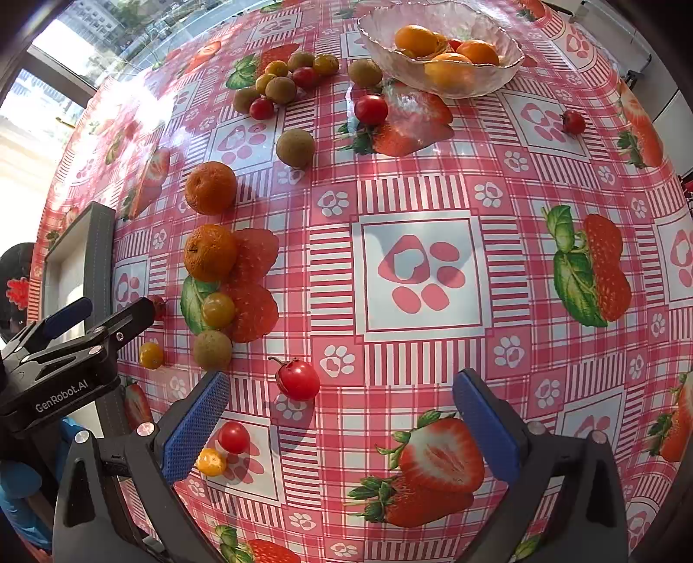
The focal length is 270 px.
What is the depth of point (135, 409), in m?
0.18
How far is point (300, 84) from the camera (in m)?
0.17
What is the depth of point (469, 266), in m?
0.14
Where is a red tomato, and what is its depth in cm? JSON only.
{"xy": [298, 379], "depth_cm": 12.9}
